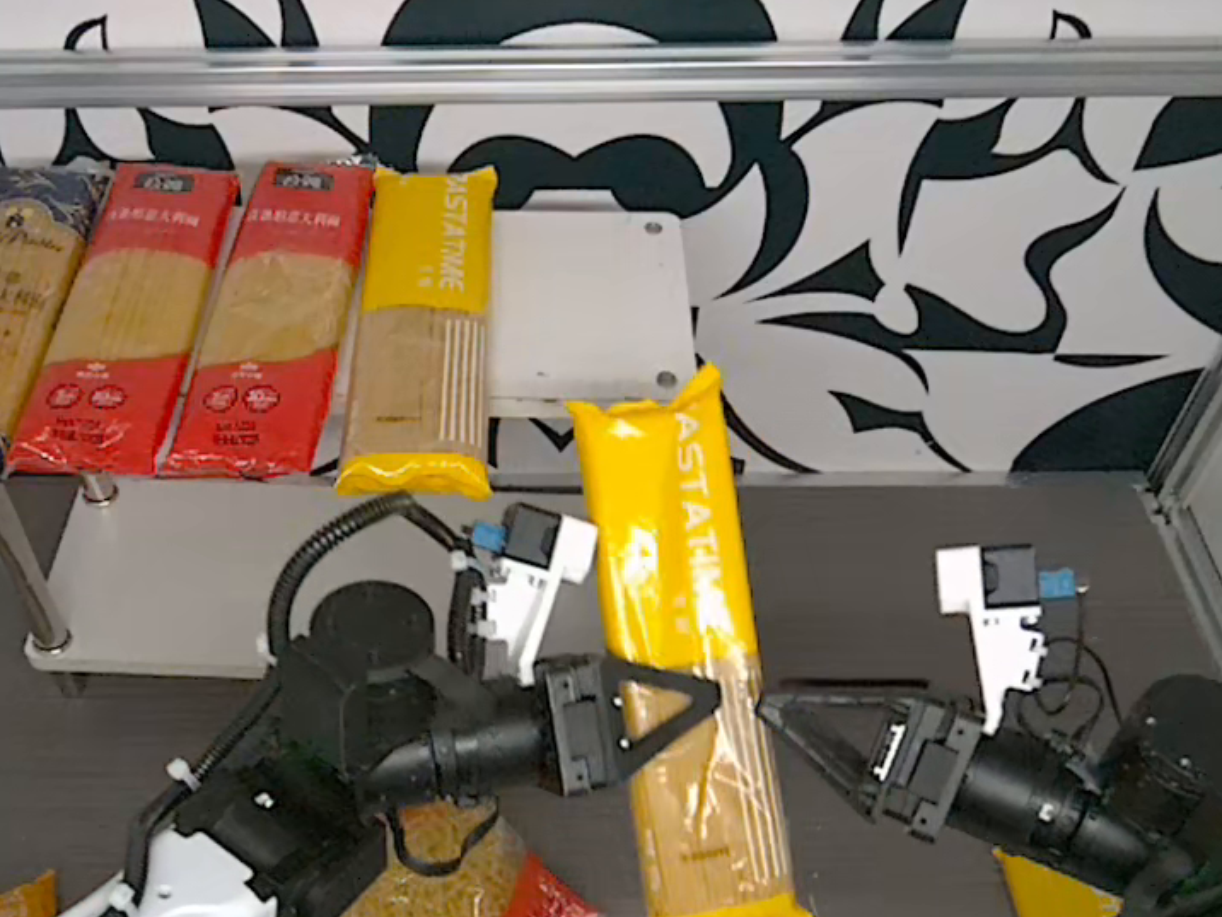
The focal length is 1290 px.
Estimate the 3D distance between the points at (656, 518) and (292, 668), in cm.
21.4
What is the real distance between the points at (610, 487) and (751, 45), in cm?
46.4
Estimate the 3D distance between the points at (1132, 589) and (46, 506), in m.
0.99
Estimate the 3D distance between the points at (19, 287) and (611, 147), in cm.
47.6
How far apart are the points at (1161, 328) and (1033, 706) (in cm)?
69.8
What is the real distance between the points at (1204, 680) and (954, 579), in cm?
11.9
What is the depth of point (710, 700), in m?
0.68
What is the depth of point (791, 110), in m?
1.01
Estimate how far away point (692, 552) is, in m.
0.68
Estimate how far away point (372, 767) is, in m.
0.59
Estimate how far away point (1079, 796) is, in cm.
60.9
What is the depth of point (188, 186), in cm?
90.5
